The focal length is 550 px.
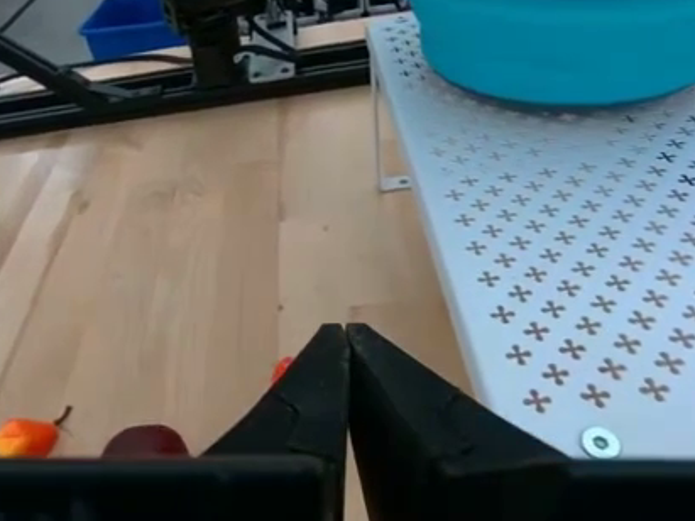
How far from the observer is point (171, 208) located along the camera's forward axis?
1.536 feet

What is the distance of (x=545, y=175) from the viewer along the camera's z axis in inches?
9.32

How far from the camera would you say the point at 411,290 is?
0.381 m

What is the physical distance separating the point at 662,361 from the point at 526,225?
67 millimetres

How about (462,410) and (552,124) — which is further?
(552,124)

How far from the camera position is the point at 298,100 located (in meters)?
0.587

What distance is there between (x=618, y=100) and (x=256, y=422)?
0.239 metres

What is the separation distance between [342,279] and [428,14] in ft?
0.633

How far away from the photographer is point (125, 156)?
538 mm

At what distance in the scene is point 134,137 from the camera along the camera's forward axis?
0.562 m

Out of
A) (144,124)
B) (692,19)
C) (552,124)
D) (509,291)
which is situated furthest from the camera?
(144,124)

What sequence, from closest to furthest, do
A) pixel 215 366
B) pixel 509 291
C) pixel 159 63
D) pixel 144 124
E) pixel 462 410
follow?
pixel 462 410, pixel 509 291, pixel 215 366, pixel 144 124, pixel 159 63

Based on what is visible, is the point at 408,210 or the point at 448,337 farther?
the point at 408,210

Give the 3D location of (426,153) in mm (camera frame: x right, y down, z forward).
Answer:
(35, -49, 255)

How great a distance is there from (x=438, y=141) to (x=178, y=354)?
0.706 feet

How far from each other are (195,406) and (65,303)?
0.494 feet

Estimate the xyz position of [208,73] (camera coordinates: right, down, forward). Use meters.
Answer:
(-0.152, -0.203, 0.579)

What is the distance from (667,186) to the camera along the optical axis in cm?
22.5

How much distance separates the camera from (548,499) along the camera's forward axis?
0.125 feet

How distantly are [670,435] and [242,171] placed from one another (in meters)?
0.413

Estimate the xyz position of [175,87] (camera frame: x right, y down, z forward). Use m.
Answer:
(-0.200, -0.200, 0.611)

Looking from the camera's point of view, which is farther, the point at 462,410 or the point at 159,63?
the point at 159,63

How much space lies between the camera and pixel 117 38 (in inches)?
81.85
